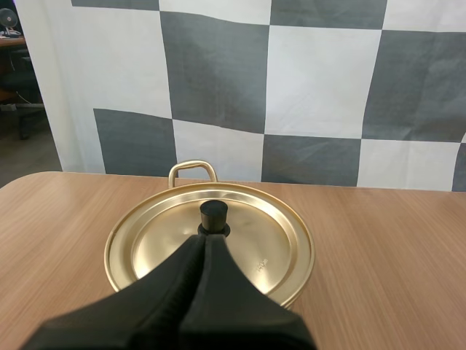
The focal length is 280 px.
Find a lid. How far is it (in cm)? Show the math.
Location: (262, 251)
Endpoints: (118, 222), (312, 239)
Apparent size = √((312 - 118)² + (239 - 222)²) = 195 px
Physical size ≈ 17.1 cm
Depth = focal length · physical size / apparent size = 280 · 17.1 / 195 = 24.6 cm
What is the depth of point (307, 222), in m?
0.376
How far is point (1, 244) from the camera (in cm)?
32.4
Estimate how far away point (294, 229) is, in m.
0.255
